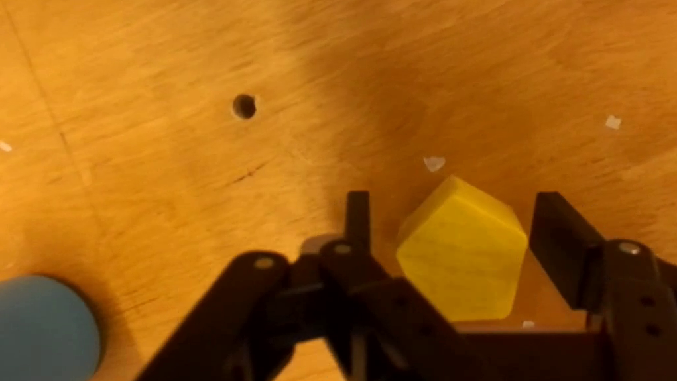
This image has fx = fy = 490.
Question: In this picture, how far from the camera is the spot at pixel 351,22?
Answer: 17.2 cm

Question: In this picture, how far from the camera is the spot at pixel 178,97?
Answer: 19.1 cm

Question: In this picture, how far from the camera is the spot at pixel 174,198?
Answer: 19.9 cm

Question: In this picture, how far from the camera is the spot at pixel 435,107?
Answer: 17.0 cm

